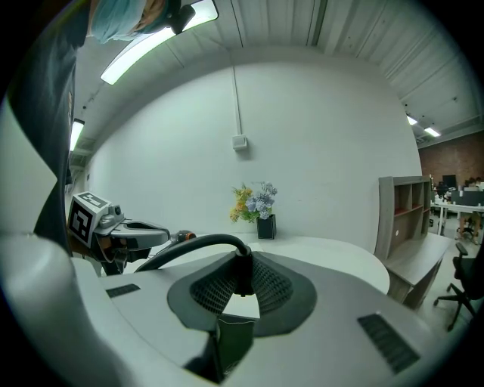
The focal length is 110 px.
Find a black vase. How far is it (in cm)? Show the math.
Position in the image: (266, 226)
Edge pixels: (257, 227), (275, 226)
Apparent size = sqrt((275 - 257)^2 + (227 - 226)^2) = 18 px
True size ≈ 9.8 cm
Distance = focal length * true size / apparent size = 110 * 9.8 / 18 = 59.9 cm
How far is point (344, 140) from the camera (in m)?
0.61
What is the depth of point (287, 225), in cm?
69.4
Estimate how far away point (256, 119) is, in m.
0.71
